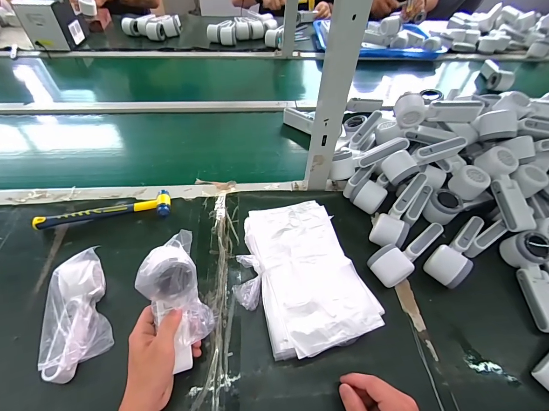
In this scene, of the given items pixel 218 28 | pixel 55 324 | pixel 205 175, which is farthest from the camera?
pixel 218 28

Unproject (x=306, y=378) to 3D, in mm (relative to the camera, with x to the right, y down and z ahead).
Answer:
(45, 245, 399)

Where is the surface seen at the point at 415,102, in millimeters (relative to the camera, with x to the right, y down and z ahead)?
(310, -226, 631)

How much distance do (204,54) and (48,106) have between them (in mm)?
1502

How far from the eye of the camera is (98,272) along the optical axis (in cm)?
44.7

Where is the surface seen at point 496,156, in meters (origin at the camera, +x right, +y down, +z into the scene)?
(0.425, -0.094, 0.553)

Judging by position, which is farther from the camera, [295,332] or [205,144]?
[205,144]

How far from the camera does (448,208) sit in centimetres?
55.5

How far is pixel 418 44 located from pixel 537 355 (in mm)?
1088

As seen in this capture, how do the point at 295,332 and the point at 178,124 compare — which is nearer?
the point at 295,332

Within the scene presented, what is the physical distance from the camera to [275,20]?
1152mm

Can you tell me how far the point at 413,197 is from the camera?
0.548 meters

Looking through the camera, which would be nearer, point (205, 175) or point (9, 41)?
point (205, 175)

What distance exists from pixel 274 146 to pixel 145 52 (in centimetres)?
70.7

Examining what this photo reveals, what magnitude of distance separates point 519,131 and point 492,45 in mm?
802

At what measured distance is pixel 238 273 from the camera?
48.3cm

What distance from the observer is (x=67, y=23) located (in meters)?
0.981

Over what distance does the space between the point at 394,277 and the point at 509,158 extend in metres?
0.334

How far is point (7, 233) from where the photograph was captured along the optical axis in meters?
0.526

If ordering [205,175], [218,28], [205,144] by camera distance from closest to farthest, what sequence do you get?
[205,175]
[205,144]
[218,28]

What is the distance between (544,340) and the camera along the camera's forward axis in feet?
1.481

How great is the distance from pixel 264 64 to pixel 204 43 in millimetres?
256

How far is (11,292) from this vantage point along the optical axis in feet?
1.511
